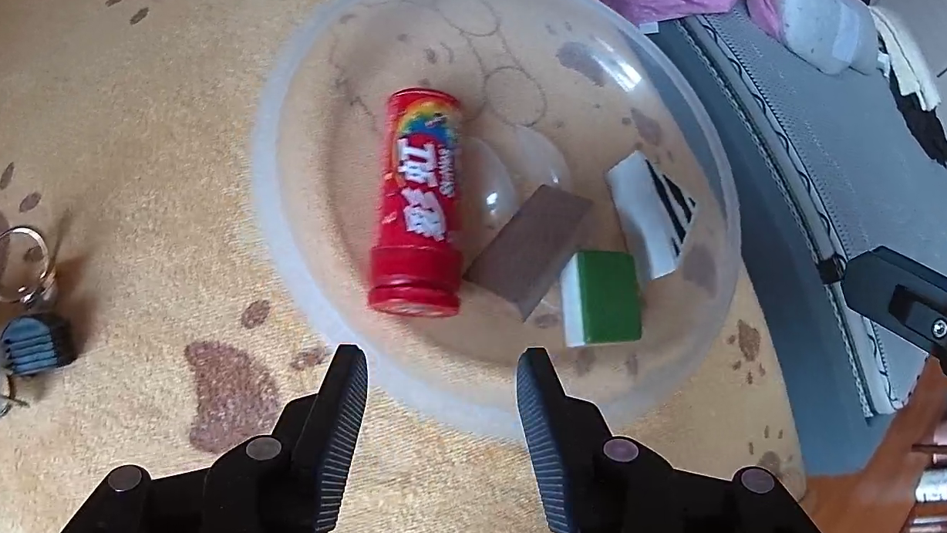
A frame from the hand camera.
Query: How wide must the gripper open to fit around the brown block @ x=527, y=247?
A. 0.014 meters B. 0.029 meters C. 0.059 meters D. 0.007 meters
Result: B.
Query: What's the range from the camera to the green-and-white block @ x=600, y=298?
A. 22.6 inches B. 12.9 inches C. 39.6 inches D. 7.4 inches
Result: D.
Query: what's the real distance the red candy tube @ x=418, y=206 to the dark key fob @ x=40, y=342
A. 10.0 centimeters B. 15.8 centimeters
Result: B.
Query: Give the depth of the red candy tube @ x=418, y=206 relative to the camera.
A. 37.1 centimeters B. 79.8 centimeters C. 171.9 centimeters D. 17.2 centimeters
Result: D.
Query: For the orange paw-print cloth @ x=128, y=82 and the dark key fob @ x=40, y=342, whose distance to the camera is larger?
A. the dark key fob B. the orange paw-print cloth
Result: B.
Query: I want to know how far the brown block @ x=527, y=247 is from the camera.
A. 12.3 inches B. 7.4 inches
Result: B.
